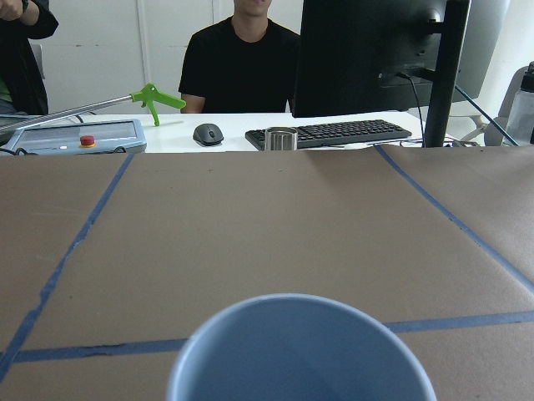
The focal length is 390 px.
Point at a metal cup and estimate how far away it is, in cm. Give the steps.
Pixel: (280, 138)
Edge pixels: (264, 138), (297, 138)
Size in the image = 297 - 264 = 33 px
Real size ~ 5.6 cm
Depth = focal length * real size / size in the image = 390 * 5.6 / 33 = 66.2 cm
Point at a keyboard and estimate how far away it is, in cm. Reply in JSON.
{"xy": [335, 134], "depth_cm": 101.5}
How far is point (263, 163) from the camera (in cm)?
58.3
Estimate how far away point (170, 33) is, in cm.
224.6
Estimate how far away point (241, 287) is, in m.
0.32
